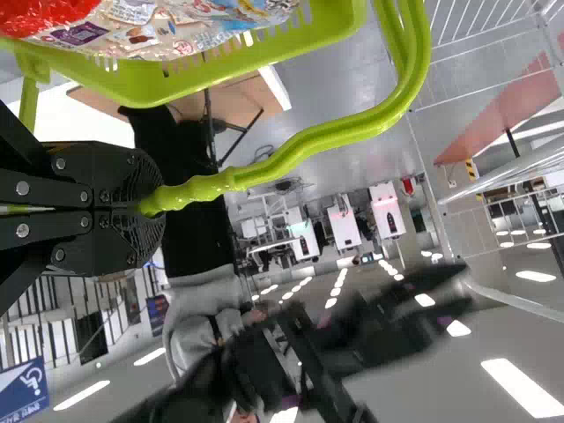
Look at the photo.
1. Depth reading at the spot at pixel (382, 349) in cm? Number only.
28.8
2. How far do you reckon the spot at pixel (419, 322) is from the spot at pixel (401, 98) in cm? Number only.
17.9
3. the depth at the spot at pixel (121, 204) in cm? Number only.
19.0
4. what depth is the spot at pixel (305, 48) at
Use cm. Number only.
39.3
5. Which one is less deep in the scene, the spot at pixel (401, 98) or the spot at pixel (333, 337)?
spot at pixel (401, 98)
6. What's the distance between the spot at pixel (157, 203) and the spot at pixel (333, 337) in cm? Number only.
19.8
